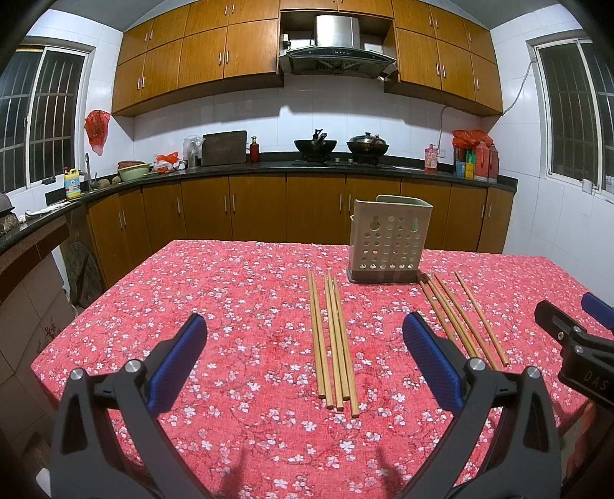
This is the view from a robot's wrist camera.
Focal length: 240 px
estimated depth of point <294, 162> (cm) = 170
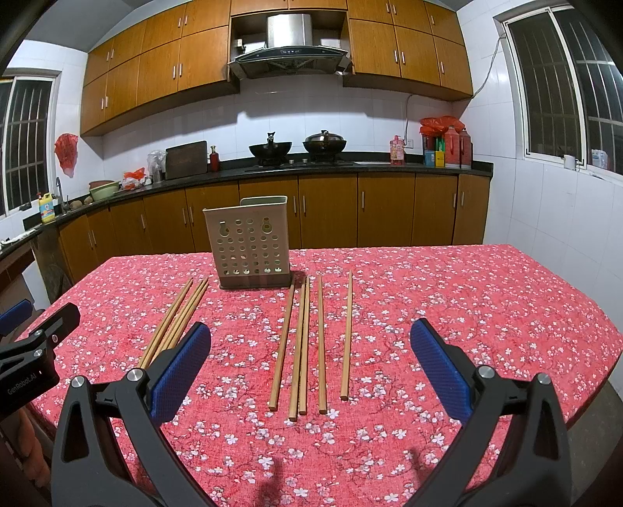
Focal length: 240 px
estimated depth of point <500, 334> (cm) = 24
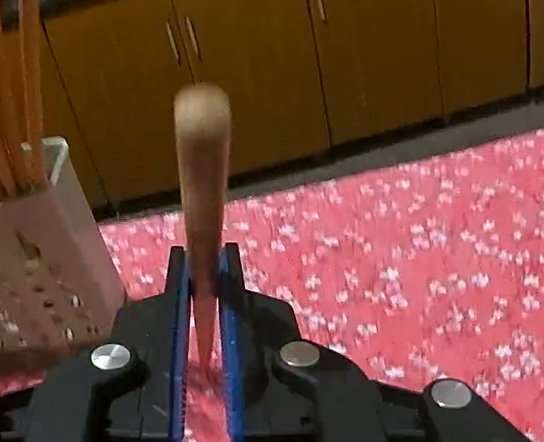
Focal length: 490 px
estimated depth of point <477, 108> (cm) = 166
